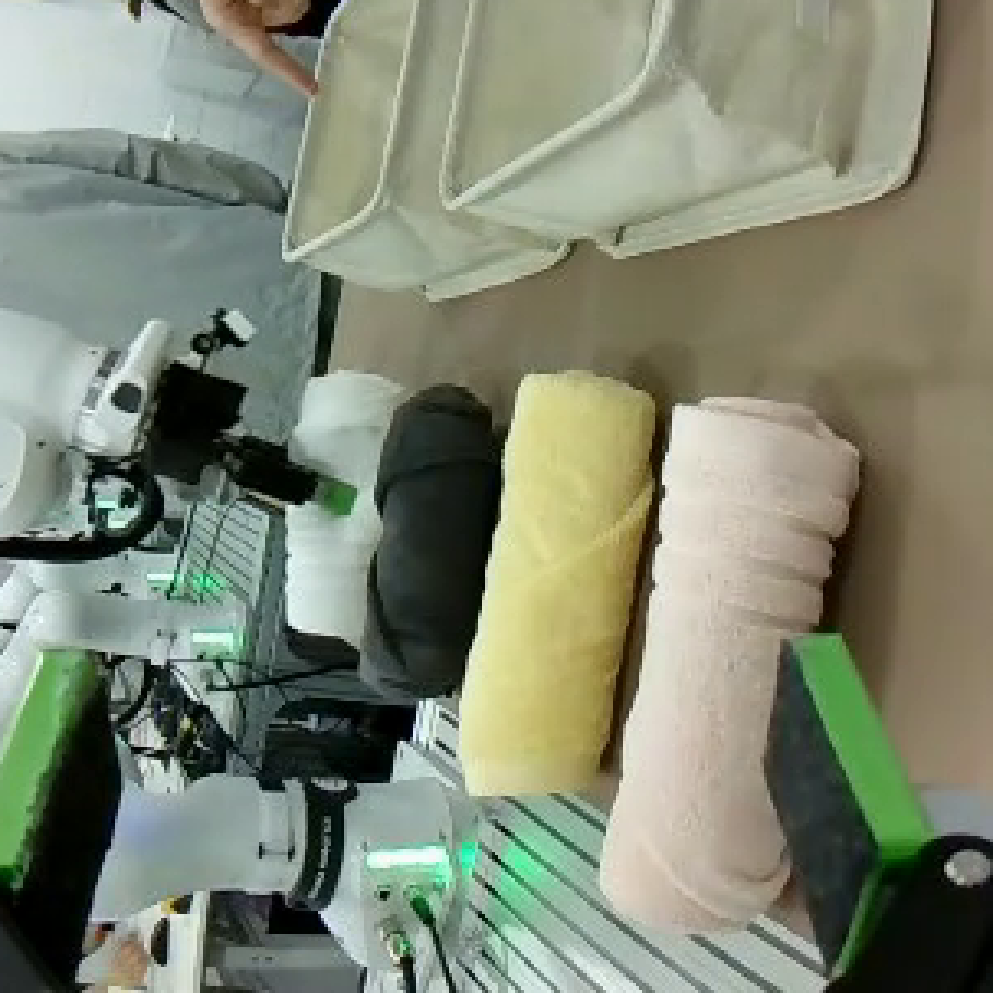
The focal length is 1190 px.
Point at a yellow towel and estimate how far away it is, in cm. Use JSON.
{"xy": [562, 584], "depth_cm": 58.8}
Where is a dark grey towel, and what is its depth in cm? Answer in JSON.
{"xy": [437, 483], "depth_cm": 78.2}
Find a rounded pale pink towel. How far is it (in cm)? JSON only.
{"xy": [758, 476], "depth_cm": 44.9}
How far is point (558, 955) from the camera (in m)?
0.872
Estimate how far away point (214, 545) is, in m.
2.660
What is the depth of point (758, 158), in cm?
48.5
